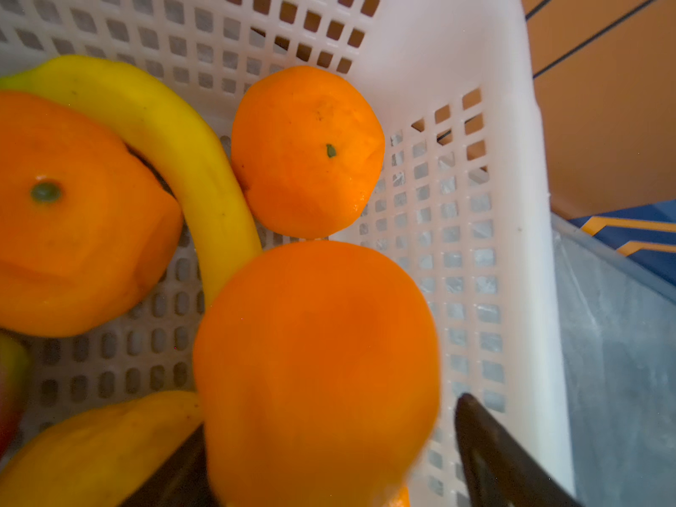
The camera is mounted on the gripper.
[request] What depth does the camera see the basket at pixel 459,66 at? Answer in millimetres. Reply in plain English.
[reply] The basket at pixel 459,66 appears at a camera distance of 114 millimetres.
[request] How far into the scene is the point at 672,157, counting from the camera? Answer in millimetres. Reply in plain English.
[reply] The z-distance from the camera to the point at 672,157 is 203 millimetres.
[request] Estimate depth: the point at 281,224. Answer in millimetres. Reply in plain English.
[reply] The point at 281,224 has a depth from the camera of 132 millimetres.
[request] Which sits closer to the camera, the point at 14,312 or the point at 666,126, in this frame? Reply in plain English.
[reply] In the depth comparison of the point at 14,312 and the point at 666,126, the closer one is the point at 14,312.
[request] Please tell me the depth of the point at 428,457 as seen from the camera. Answer in millimetres. Reply in plain English.
[reply] Measured from the camera, the point at 428,457 is 128 millimetres away.
